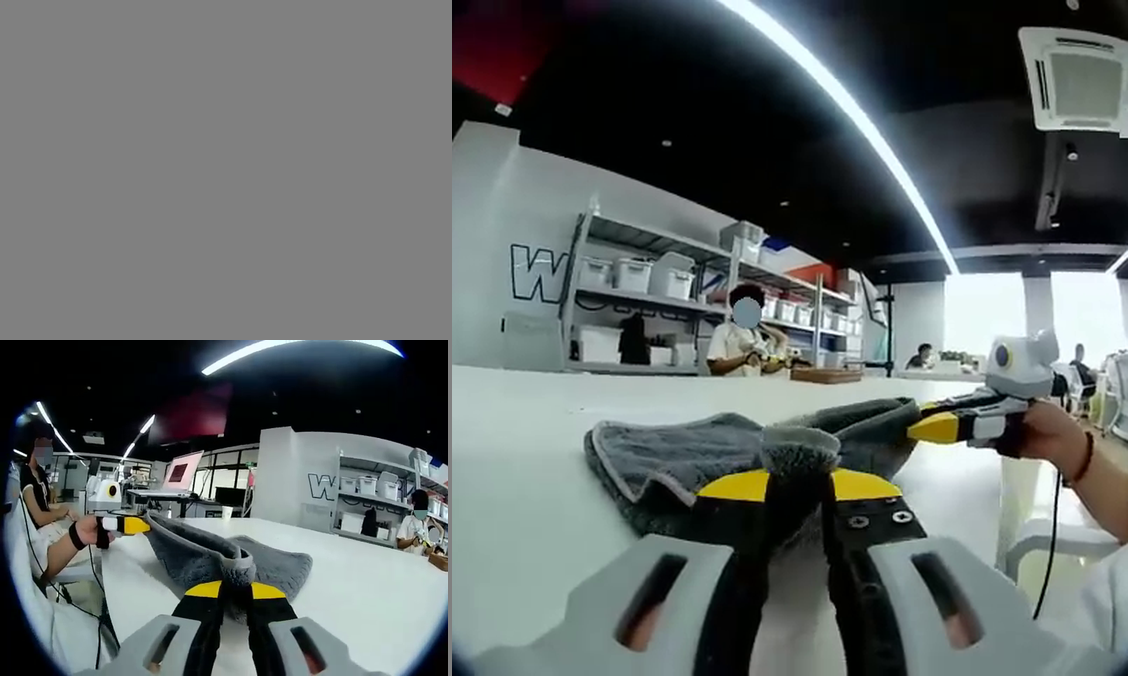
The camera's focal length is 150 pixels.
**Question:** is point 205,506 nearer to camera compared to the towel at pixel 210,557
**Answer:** Nope.

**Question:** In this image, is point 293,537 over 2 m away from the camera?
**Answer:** Nope.

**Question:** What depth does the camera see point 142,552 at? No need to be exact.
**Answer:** Roughly 0.28 m.

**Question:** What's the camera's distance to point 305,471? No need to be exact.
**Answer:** Roughly 2.56 m.

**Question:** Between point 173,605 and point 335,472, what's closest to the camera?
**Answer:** Point 173,605.

